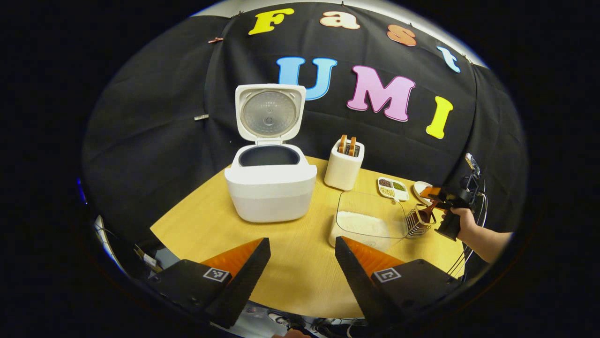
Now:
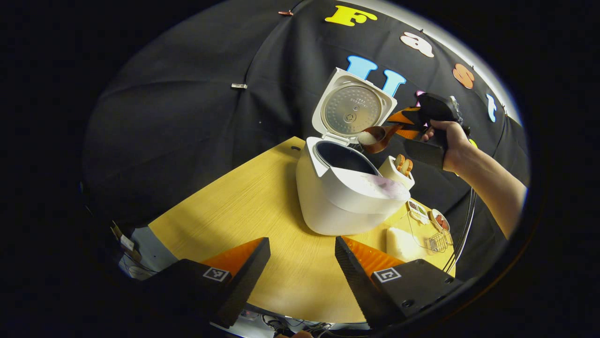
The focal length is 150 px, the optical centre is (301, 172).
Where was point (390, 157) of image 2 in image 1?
[338, 140]
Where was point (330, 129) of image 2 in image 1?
[258, 135]
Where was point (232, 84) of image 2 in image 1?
[195, 118]
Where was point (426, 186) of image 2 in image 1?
[407, 158]
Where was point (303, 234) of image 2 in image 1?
[242, 224]
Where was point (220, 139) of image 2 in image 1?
[202, 163]
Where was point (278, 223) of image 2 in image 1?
[225, 218]
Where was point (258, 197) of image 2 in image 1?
[215, 201]
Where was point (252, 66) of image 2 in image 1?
[206, 97]
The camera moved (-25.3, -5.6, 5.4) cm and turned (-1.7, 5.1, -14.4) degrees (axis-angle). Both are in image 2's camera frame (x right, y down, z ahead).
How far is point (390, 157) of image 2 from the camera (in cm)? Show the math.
Same point in image 1: (338, 140)
Lens distortion: too large to triangulate
Depth: about 59.0 cm
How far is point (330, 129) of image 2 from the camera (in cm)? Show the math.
Same point in image 1: (258, 135)
Lens distortion: too large to triangulate
Depth: about 45.8 cm
